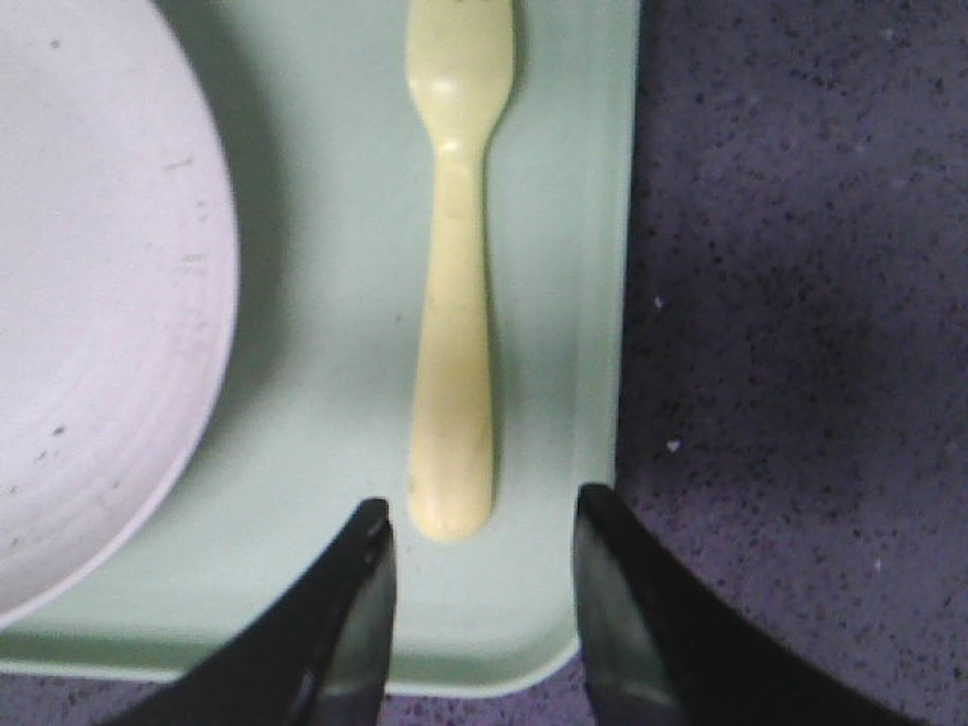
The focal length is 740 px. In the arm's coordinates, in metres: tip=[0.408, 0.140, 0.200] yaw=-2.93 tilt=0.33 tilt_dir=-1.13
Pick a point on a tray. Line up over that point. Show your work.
Tray: pixel (327, 152)
Where the gripper would land: (519, 455)
Error right in the image ≈ -0.047 m
Error up in the image ≈ 0.081 m
Image right, in the arm's axes = (cos(yaw), sin(yaw)) = (cos(-2.93), sin(-2.93)) = (-0.978, -0.210)
Image up, in the arm's axes = (-sin(yaw), cos(yaw)) = (0.210, -0.978)
Move = error right × image right + error up × image up = -0.047 × (-0.978, -0.210) + 0.081 × (0.210, -0.978) = (0.063, -0.069) m
New position = tip + move = (0.408, 0.140) + (0.063, -0.069) = (0.471, 0.071) m
Distance to move = √(0.063² + (-0.069)²) = 0.093 m
Lined up before the move (within 0.02 m)? 0.093 ≥ 0.02, so no
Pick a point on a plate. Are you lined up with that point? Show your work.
Plate: pixel (118, 223)
Where the gripper would land: (519, 455)
Error right in the image ≈ -0.101 m
Error up in the image ≈ 0.064 m
Image right, in the arm's axes = (cos(yaw), sin(yaw)) = (cos(-2.93), sin(-2.93)) = (-0.978, -0.210)
Image up, in the arm's axes = (-sin(yaw), cos(yaw)) = (0.210, -0.978)
Move = error right × image right + error up × image up = -0.101 × (-0.978, -0.210) + 0.064 × (0.210, -0.978) = (0.112, -0.041) m
New position = tip + move = (0.408, 0.140) + (0.112, -0.041) = (0.520, 0.099) m
Distance to move = √(0.112² + (-0.041)²) = 0.119 m
Lined up (within 0.02 m)? 0.119 ≥ 0.02, so no
